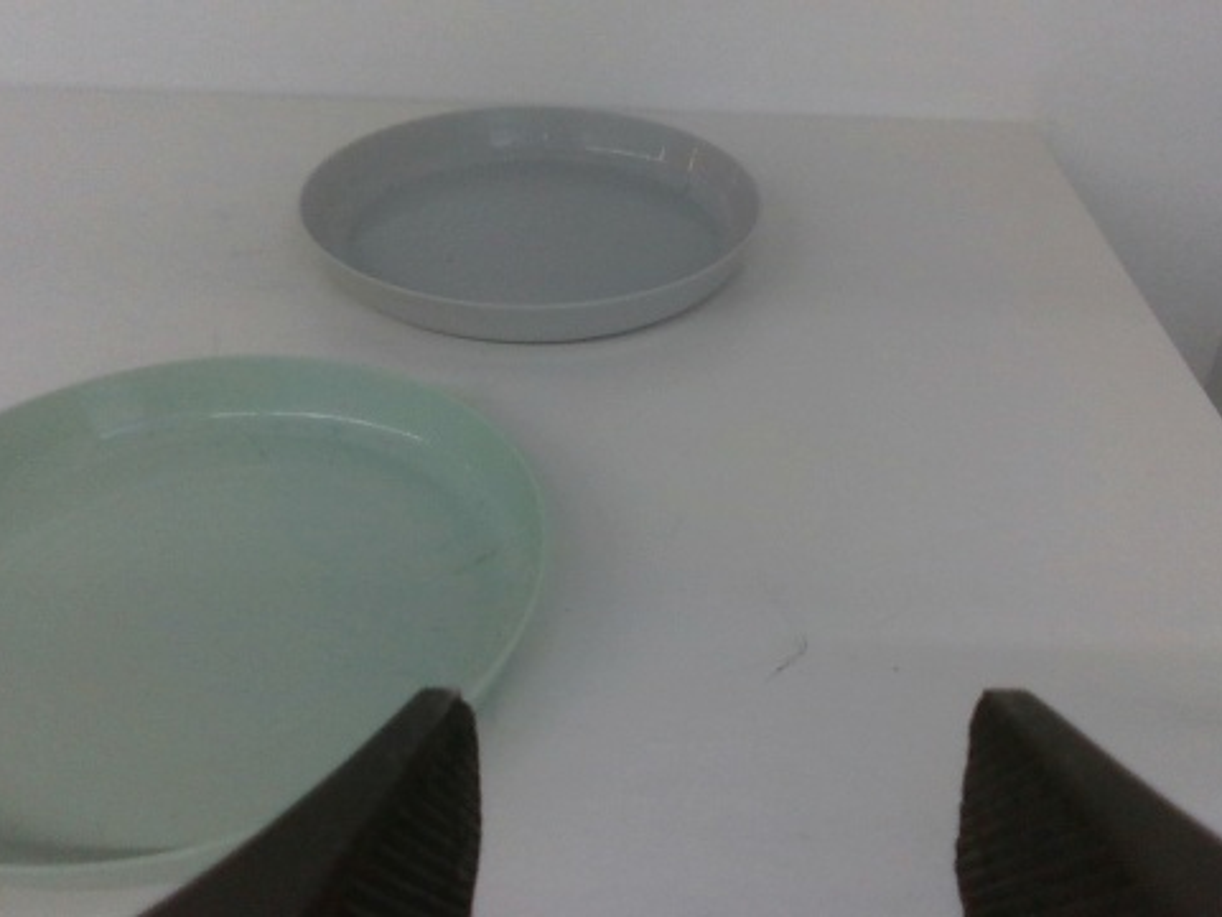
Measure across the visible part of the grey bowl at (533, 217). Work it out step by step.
Physical span ≈ 18.6 cm
Edges: (301, 224), (754, 224)
Span in pixels = 754 − 301 = 453 px
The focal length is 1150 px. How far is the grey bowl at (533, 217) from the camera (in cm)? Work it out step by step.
Distance = focal length × physical span / span in pixels = 1150 × 18.6 / 453 = 47.2 cm
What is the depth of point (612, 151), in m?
0.555
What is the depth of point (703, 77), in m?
0.597
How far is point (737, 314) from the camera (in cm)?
44.2
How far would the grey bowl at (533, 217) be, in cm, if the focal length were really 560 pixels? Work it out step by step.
Distance = focal length × physical span / span in pixels = 560 × 18.6 / 453 = 23.0 cm
